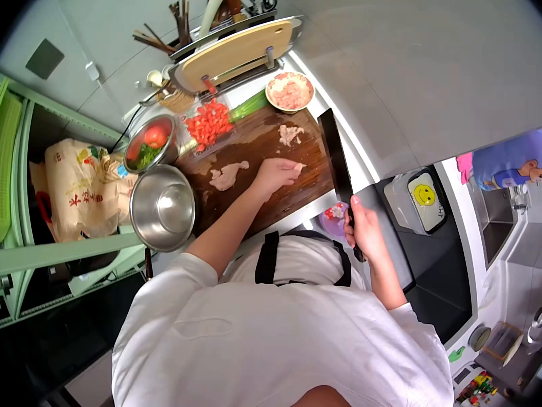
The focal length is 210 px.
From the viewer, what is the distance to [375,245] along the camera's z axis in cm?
32.8

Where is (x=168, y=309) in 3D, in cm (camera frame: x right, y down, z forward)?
(-12.8, 13.0, 21.2)

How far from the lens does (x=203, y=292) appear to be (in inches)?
9.28

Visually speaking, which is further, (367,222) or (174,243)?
(174,243)

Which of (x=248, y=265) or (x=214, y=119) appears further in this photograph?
(x=214, y=119)

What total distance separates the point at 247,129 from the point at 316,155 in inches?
7.72

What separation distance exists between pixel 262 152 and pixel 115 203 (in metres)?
0.444

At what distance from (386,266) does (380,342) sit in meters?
0.180

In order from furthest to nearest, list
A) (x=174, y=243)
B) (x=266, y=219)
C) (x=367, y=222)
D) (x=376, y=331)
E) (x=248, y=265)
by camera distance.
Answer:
(x=266, y=219) → (x=174, y=243) → (x=248, y=265) → (x=367, y=222) → (x=376, y=331)

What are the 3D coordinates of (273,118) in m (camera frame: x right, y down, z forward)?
(0.005, -0.229, 0.533)

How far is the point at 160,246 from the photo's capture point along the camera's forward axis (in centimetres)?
46.2

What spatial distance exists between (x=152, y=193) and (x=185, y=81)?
0.954 feet

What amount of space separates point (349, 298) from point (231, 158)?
0.433m

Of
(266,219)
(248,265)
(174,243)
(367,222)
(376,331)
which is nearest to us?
(376,331)

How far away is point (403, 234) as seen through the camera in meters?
1.115

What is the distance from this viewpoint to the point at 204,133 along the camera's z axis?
20.58 inches

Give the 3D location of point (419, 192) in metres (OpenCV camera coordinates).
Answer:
(0.618, -0.044, 0.714)

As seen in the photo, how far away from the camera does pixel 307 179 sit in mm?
521

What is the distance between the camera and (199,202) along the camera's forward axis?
52.9 centimetres

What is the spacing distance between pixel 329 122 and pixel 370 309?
1.037ft

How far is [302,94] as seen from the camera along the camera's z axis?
48.9 centimetres

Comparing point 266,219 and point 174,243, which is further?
point 266,219

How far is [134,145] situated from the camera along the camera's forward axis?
501 mm
